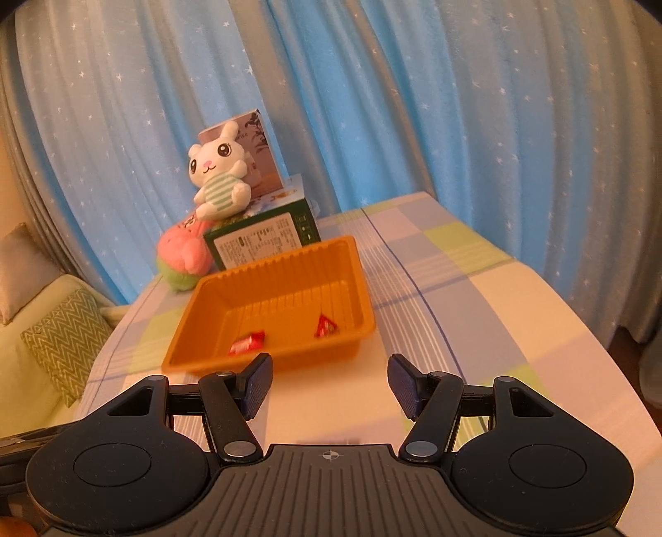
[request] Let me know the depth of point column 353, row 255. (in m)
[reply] 0.425 m
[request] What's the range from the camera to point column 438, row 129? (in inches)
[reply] 27.2 in
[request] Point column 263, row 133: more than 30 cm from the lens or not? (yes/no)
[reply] Yes
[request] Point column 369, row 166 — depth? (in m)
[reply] 0.820 m
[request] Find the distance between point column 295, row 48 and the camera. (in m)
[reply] 0.591 m
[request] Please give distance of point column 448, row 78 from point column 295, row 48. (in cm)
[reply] 39.0 cm
